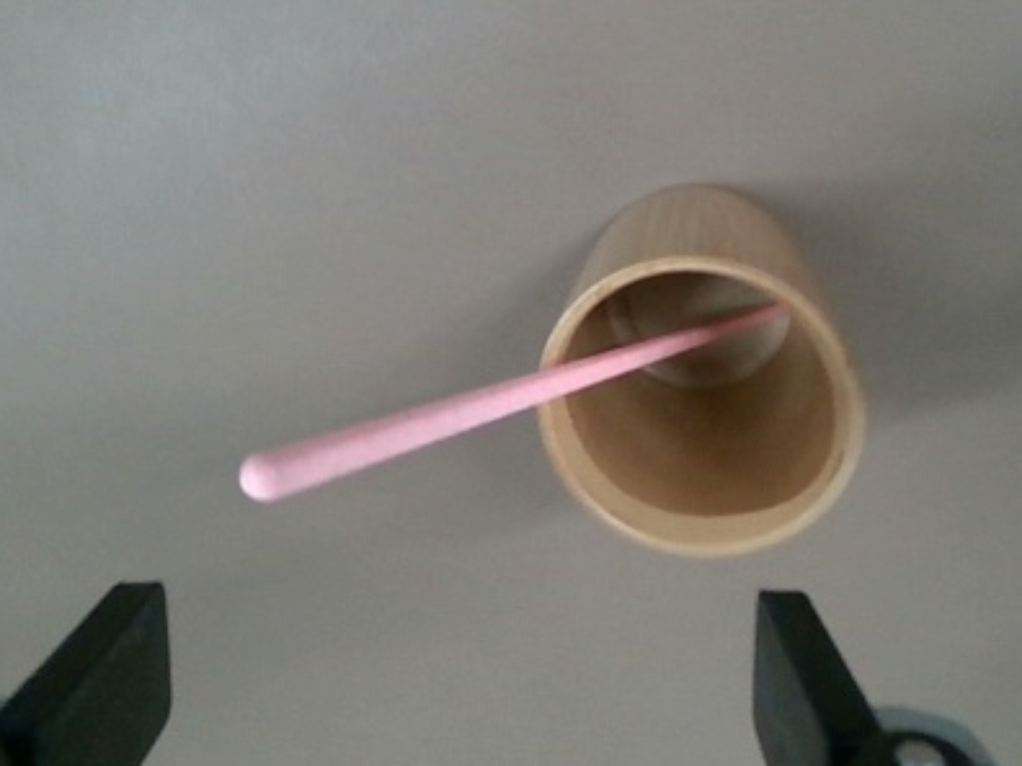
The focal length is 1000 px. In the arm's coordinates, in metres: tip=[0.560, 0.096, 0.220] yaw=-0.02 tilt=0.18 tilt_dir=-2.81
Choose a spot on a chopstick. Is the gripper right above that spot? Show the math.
Chopstick: at (483, 403)
Where the gripper would land: (558, 410)
Gap right in the image ≈ -0.012 m
Gap up in the image ≈ 0.013 m
Image right, in the arm's axes = (cos(yaw), sin(yaw)) = (cos(-0.02), sin(-0.02)) = (1.000, -0.020)
Image up, in the arm's axes = (-sin(yaw), cos(yaw)) = (0.020, 1.000)
Move = gap right × image right + gap up × image up = -0.012 × (1.000, -0.020) + 0.013 × (0.020, 1.000) = (-0.012, 0.013) m
New position = tip + move = (0.560, 0.096) + (-0.012, 0.013) = (0.548, 0.109) m
Distance to move = √((-0.012)² + 0.013²) = 0.018 m
Lined up (within 0.02 m)? 0.018 < 0.02, so yes
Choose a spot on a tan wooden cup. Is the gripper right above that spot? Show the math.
Tan wooden cup: at (700, 380)
Where the gripper would land: (558, 410)
Gap right in the image ≈ 0.036 m
Gap up in the image ≈ -0.023 m, after correcting for the viewing angle (in raw pixels, the point is above the landing spot)
Image right, in the arm's axes = (cos(yaw), sin(yaw)) = (cos(-0.02), sin(-0.02)) = (1.000, -0.020)
Image up, in the arm's axes = (-sin(yaw), cos(yaw)) = (0.020, 1.000)
Move = gap right × image right + gap up × image up = 0.036 × (1.000, -0.020) + (-0.023) × (0.020, 1.000) = (0.036, -0.024) m
New position = tip + move = (0.560, 0.096) + (0.036, -0.024) = (0.596, 0.072) m
Distance to move = √(0.036² + (-0.024)²) = 0.043 m
Lined up (within 0.02 m)? 0.043 ≥ 0.02, so no
